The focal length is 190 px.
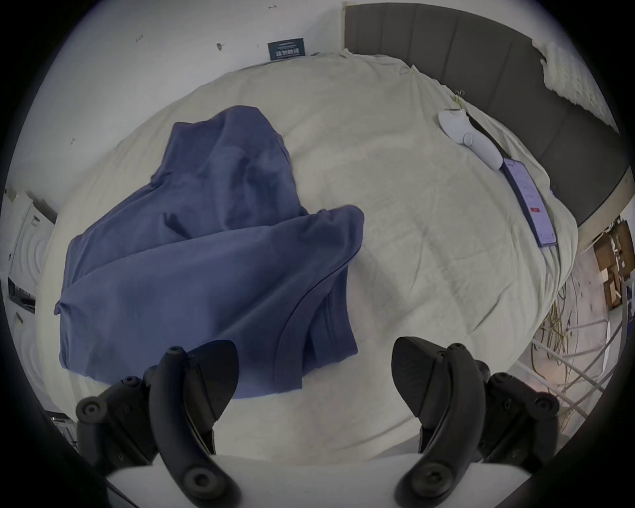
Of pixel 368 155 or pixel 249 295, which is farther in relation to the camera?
pixel 368 155

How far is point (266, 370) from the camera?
15.1 cm

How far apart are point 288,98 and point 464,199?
33.8cm

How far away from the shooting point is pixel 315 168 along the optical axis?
0.633ft

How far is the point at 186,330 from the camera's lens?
6.46 inches

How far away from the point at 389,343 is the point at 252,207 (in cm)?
16.3

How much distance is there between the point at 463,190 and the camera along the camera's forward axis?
0.586 ft

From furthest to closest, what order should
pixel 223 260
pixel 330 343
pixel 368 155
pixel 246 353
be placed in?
pixel 368 155 > pixel 223 260 > pixel 246 353 > pixel 330 343

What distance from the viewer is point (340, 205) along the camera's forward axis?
0.575ft

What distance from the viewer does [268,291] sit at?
0.172 meters

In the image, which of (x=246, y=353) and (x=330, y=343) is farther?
(x=246, y=353)

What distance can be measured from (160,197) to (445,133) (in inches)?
16.86

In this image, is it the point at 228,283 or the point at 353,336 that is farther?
the point at 228,283

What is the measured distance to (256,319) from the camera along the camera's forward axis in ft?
0.526

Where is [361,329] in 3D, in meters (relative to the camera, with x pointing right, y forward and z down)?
(0.033, 0.134, 0.057)

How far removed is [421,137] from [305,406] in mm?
341

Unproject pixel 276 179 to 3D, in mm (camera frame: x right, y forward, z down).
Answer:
(-39, 166, -71)

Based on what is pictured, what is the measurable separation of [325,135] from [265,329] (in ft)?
0.773

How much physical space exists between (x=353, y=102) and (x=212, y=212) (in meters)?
0.281

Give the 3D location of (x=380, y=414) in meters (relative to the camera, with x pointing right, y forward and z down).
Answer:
(0.049, 0.108, 0.126)

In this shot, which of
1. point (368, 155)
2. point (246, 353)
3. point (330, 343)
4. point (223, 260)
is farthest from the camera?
point (368, 155)

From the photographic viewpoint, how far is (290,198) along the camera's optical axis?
0.527ft

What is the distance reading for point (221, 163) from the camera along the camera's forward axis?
0.164 metres
